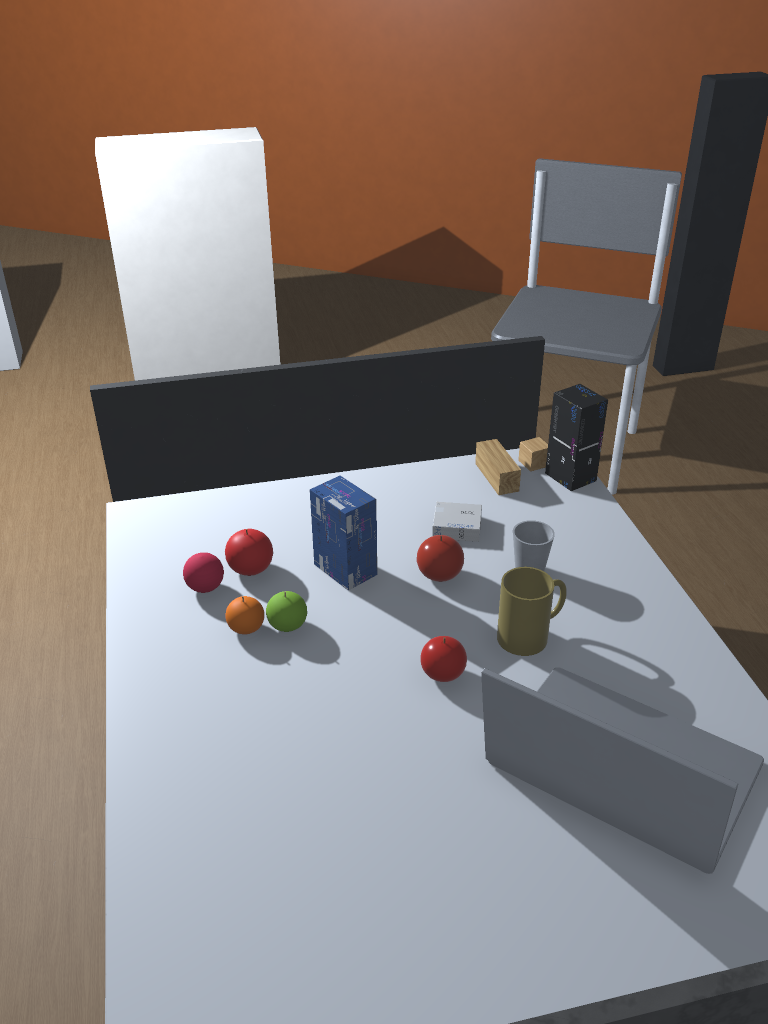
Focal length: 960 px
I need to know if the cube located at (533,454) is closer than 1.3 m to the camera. no
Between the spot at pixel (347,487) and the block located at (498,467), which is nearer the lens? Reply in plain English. The spot at pixel (347,487) is nearer the lens.
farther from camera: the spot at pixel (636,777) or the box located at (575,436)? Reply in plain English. The box located at (575,436) lies farther out.
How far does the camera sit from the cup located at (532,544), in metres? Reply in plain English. 1.57 m from the camera.
